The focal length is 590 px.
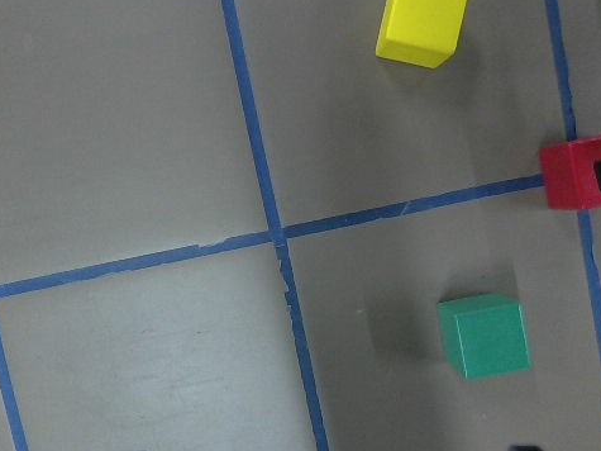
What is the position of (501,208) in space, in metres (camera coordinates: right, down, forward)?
(0.159, -0.013, 0.472)

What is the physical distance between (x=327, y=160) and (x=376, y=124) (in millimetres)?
47

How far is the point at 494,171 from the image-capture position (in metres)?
0.47

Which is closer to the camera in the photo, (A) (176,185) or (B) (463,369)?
(B) (463,369)

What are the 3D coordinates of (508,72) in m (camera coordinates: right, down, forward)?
(0.160, -0.118, 0.467)

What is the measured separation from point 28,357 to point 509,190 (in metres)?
0.41

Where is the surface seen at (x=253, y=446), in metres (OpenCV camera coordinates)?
(-0.038, 0.181, 0.471)

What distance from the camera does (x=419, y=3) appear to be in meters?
0.41

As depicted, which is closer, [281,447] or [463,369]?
[463,369]

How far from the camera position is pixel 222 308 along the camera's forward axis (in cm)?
46.5

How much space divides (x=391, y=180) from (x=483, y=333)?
0.443 ft

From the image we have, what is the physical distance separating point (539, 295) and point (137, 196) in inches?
12.98

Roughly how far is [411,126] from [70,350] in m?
0.32

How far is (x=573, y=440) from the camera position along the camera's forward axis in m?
0.48

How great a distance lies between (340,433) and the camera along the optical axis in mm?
474

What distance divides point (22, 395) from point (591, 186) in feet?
1.52

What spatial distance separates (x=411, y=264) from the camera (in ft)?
1.54

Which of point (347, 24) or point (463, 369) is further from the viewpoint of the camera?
point (347, 24)

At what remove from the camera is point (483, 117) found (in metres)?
0.47

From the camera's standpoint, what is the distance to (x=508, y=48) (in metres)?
0.47

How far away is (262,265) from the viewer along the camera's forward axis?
0.47 meters
